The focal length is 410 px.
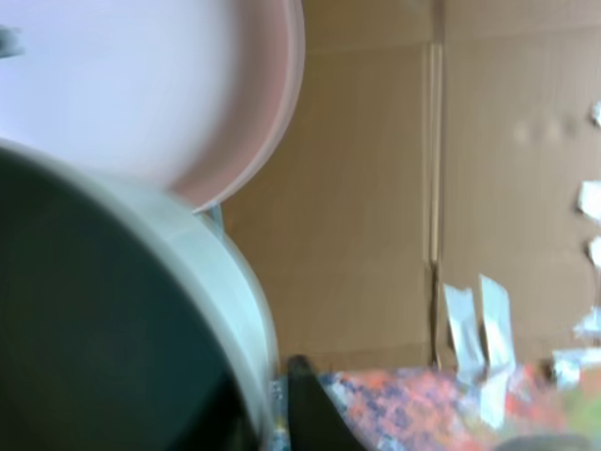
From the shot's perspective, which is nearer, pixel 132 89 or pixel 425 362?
pixel 132 89

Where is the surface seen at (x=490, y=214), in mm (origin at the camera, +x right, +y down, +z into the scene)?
(342, -19, 757)

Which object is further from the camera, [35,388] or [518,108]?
[518,108]

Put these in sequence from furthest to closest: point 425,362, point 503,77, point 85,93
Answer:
1. point 425,362
2. point 503,77
3. point 85,93

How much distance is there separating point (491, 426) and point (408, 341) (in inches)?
10.97

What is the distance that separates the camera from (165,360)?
4.99 inches

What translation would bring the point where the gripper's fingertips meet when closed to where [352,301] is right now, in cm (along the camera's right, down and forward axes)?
(10.5, 11.1, 69.2)

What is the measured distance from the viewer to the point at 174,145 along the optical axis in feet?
0.744

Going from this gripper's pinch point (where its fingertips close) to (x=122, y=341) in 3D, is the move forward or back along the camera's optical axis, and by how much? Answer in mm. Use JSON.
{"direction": "forward", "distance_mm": 33}

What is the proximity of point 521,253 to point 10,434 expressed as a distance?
82.5 centimetres

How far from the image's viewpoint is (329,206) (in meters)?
0.741

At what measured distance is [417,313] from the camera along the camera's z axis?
0.798 m

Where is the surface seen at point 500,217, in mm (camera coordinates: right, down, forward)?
(360, -15, 759)

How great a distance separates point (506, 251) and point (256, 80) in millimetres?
694

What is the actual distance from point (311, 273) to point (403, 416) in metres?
0.377

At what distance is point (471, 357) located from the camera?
0.826 m

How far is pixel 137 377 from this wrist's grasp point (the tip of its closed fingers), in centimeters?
6.0

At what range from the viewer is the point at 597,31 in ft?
2.259

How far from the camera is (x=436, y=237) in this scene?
0.763 metres

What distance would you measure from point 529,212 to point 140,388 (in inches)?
30.98

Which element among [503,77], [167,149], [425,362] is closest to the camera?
[167,149]

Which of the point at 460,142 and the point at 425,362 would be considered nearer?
the point at 460,142

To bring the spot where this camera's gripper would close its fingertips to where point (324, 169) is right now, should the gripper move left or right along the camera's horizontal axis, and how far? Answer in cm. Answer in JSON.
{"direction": "right", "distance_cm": 4.9}

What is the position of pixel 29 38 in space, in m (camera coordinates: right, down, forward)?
(-0.130, -0.090, 0.185)

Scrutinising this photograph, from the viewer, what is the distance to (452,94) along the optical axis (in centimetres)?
70.3

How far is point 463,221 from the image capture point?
758 millimetres

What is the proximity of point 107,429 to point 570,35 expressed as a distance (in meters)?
0.841
